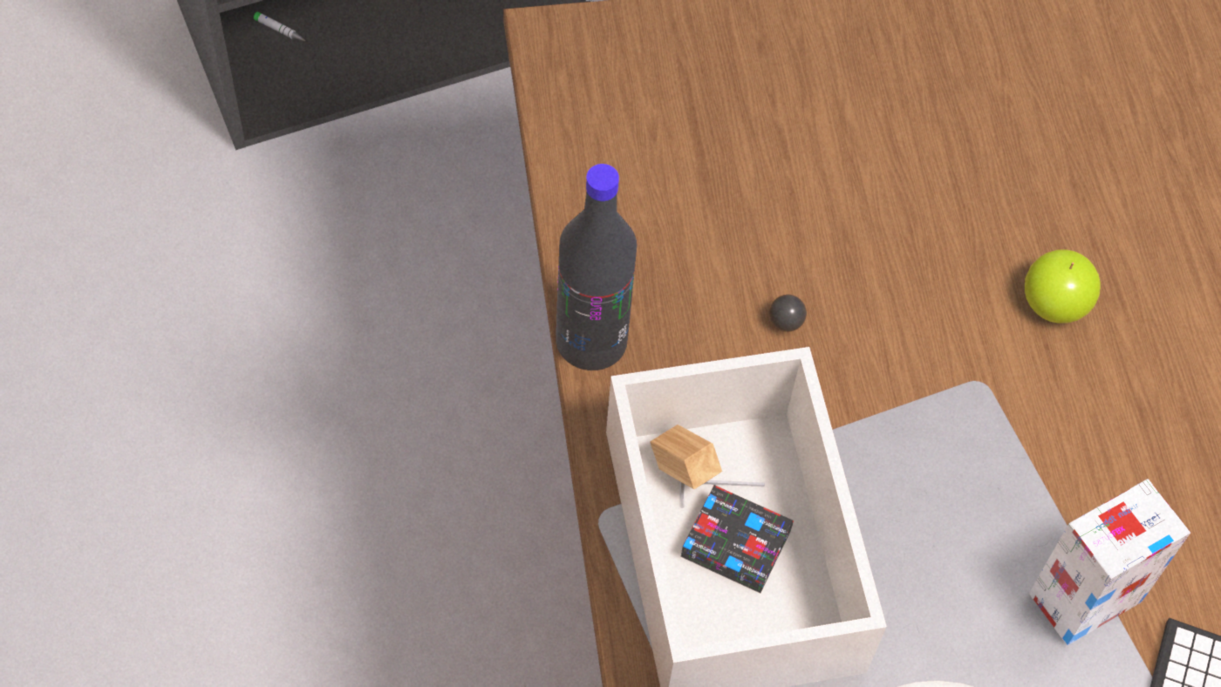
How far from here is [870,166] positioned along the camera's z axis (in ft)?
7.36

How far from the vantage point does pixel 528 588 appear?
267.0cm

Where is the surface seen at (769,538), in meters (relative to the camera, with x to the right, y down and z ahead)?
(0.157, 0.192, 1.974)

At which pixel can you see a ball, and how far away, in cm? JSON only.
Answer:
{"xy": [787, 313], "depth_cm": 209.8}

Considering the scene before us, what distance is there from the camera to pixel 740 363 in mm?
1969

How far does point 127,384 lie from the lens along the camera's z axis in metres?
2.80

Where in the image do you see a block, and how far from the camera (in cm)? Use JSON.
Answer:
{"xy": [685, 456], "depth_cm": 197.4}

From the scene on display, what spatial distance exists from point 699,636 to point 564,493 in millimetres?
812

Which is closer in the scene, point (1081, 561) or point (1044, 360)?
point (1081, 561)

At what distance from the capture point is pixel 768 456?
80.73 inches

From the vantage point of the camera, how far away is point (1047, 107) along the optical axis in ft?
7.52

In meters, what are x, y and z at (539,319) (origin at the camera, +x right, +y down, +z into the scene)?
(-0.102, -0.035, 2.879)

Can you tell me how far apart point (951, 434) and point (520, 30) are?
2.264ft

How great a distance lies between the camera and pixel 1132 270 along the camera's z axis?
2.19 metres

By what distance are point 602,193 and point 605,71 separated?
475mm

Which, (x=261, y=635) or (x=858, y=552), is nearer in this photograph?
(x=858, y=552)

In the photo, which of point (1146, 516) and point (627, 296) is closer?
point (1146, 516)

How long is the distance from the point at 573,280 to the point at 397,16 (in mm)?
1286

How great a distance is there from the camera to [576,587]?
2.67 metres
